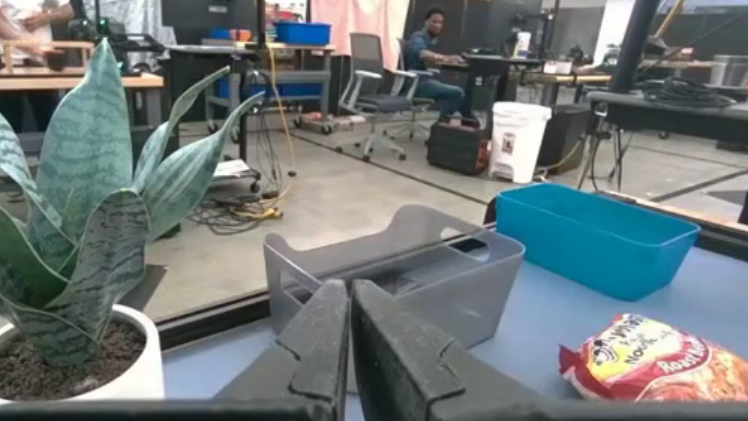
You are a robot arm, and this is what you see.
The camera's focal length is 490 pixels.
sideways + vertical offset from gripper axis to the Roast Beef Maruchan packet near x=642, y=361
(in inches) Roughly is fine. In the gripper's own frame, pointing the fingers straight at the Roast Beef Maruchan packet near x=642, y=361 calls for a shift of 9 inches to the right and 6 inches down.
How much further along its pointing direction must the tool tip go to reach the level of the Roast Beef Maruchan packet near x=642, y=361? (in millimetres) The axial distance from the jaws to the Roast Beef Maruchan packet near x=642, y=361 is 187 millimetres.
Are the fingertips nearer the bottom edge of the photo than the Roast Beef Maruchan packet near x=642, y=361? No.
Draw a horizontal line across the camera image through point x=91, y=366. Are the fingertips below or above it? The fingertips appear above point x=91, y=366 in the camera image.
